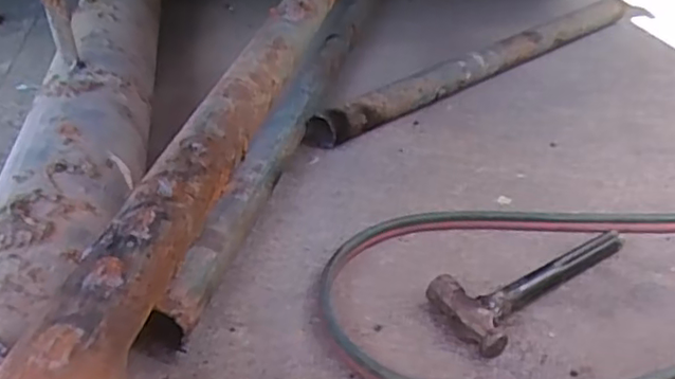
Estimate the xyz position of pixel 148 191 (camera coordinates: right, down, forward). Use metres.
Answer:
(-0.147, 0.001, 0.510)

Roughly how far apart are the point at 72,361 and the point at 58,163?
368mm

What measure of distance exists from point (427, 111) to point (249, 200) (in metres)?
0.441

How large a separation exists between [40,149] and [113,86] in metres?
0.207

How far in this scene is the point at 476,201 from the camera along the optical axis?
0.935 m

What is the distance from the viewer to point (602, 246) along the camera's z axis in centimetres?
80.7

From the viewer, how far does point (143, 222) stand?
47.8 cm

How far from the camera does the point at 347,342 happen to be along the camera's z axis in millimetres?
678

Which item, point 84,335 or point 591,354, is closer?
point 84,335

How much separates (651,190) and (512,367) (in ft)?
1.410

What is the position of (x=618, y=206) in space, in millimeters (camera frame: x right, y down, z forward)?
(397, 25, 927)

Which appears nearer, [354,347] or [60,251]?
[60,251]

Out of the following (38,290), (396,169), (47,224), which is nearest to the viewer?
(38,290)

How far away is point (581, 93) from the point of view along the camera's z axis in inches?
49.58

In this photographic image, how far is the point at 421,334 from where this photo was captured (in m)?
0.723

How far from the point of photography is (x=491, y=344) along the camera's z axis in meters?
0.675

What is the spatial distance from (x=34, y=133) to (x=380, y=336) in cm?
46.6

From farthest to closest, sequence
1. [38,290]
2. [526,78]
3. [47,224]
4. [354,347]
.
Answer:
[526,78], [354,347], [47,224], [38,290]

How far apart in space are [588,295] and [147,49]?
83.6 cm

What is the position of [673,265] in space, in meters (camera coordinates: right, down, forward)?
(0.415, 0.094, 0.811)

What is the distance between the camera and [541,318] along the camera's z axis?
0.738 m

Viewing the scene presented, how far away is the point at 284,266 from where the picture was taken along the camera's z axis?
819 mm

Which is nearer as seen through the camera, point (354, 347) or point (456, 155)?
point (354, 347)
